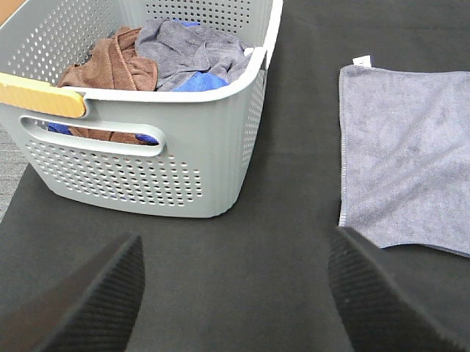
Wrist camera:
which way to nudge the arm for the pale grey perforated plastic basket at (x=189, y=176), left or right
Format: JSON

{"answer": "left"}

How do I reposition the tool tip sideways and up or down so it's aimed at the brown cloth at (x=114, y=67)? [cm] Format: JSON Positive means right and down.

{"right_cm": -14.9, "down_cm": -1.6}

would 50cm of forward travel leave the gripper short of the pale grey perforated plastic basket
Format: JSON

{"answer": false}

